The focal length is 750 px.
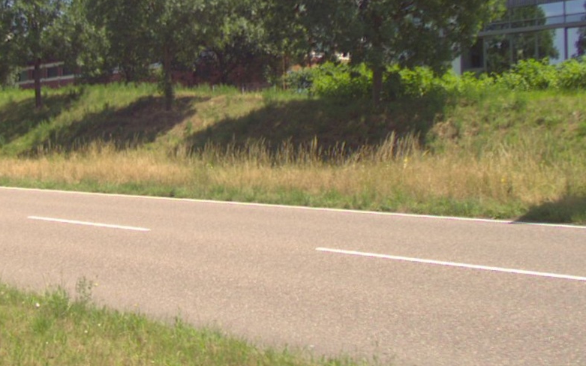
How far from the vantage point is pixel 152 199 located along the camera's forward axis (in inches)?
638

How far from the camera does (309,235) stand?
10729mm

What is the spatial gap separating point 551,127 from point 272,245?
15.0 meters

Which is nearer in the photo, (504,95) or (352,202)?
(352,202)

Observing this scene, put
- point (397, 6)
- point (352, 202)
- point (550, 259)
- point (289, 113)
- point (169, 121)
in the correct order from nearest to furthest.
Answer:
point (550, 259) < point (352, 202) < point (397, 6) < point (289, 113) < point (169, 121)

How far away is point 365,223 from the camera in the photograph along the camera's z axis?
12.0 m

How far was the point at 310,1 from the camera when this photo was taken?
75.6 ft

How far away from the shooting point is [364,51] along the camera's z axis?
2330cm

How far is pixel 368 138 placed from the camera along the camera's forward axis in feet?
81.4

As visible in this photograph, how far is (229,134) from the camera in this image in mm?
27975

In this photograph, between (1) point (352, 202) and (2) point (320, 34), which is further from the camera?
(2) point (320, 34)

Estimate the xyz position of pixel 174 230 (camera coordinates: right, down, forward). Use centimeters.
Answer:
(-181, 71, 1138)

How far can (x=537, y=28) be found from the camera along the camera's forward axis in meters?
38.8

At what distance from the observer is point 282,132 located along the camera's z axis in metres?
27.1

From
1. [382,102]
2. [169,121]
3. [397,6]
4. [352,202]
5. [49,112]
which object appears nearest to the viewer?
[352,202]

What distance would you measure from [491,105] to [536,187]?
11283 millimetres

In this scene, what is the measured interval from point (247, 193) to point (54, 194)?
17.4ft

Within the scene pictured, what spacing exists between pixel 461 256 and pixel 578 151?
14036 millimetres

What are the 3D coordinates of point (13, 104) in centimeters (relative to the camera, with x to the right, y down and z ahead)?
(-1613, -435, 4131)

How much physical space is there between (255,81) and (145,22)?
44.3ft

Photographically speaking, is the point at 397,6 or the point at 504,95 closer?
the point at 397,6

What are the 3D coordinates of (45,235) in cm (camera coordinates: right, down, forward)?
(-370, 80, 1089)

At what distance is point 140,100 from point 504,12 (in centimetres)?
1701
